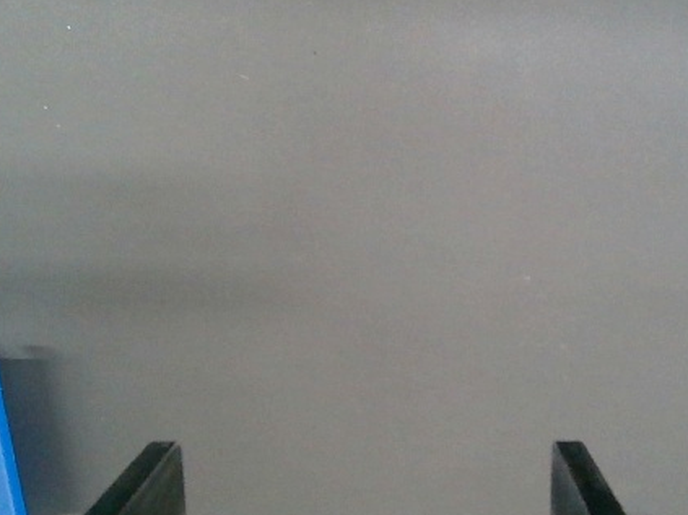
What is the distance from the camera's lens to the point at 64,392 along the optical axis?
2.093 ft

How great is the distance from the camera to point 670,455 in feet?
2.22

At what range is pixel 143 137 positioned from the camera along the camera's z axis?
21.74 inches

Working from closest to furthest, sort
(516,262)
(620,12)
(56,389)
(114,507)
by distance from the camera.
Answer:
(114,507), (620,12), (516,262), (56,389)

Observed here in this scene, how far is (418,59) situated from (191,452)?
0.45 metres

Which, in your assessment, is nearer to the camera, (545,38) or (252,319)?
(545,38)

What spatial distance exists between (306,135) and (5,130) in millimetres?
253

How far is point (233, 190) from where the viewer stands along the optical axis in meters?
0.57

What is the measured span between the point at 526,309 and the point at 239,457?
0.33 metres

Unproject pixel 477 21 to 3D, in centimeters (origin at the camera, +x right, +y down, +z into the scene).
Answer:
(11.3, -19.9, 51.9)

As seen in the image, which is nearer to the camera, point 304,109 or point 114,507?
point 114,507

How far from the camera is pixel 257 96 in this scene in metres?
0.54

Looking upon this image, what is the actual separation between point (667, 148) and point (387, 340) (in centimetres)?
32.1

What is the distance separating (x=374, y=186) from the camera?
22.35 inches

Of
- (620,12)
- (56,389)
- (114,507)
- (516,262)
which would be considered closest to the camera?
(114,507)

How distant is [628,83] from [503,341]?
0.27 metres

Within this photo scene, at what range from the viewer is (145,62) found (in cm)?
53.1

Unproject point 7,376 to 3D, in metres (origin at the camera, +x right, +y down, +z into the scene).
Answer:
(-0.322, 0.114, 0.631)

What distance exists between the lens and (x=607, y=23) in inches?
20.44

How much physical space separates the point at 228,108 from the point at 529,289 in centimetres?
32.8

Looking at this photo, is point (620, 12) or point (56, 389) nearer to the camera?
point (620, 12)

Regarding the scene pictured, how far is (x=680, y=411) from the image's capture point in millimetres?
656

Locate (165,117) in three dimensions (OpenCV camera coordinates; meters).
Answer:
(-0.151, -0.119, 0.547)
